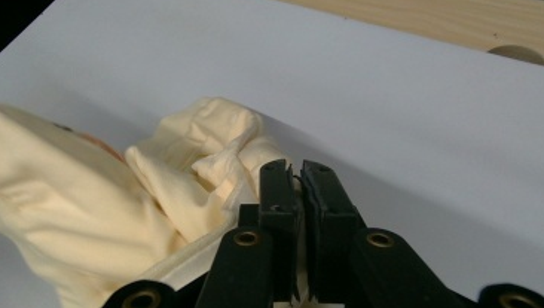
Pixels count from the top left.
[request] Between point x=324, y=228 and point x=152, y=15, how much farther out is the latter? Answer in metres. Just the number.
[reply] 0.309
[request] Determine whether point x=222, y=42 is positioned at a distance of less than 0.7 m from the camera. Answer yes or no.
[reply] Yes.
[request] Compare point x=384, y=63 with point x=152, y=295: which one is closer to the camera?
[reply] point x=152, y=295
[request] does point x=342, y=156 sit further than 0.4 m away from the lens
Answer yes or no.
[reply] No.
[request] What is the distance between the camera and point x=298, y=14? Answer in metres. Just the number.
[reply] 0.334
